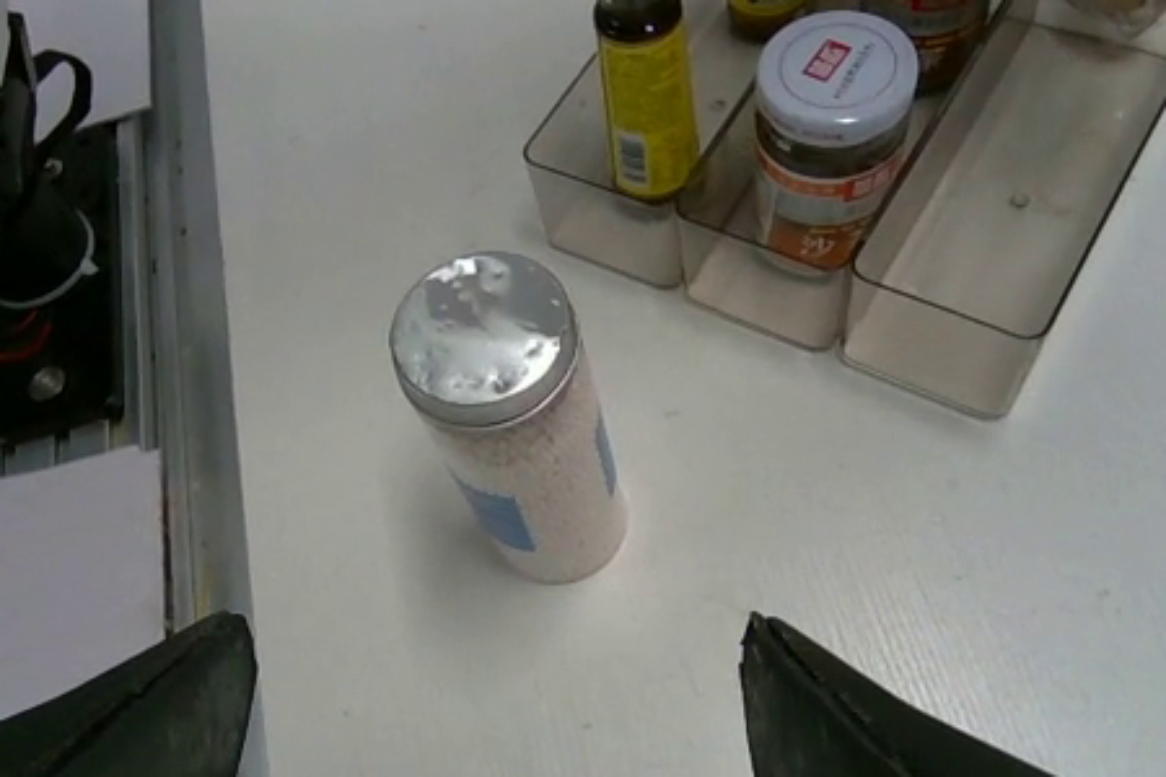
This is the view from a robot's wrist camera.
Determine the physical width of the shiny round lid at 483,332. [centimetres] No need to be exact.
6 cm
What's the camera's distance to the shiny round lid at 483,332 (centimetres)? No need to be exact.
31 cm
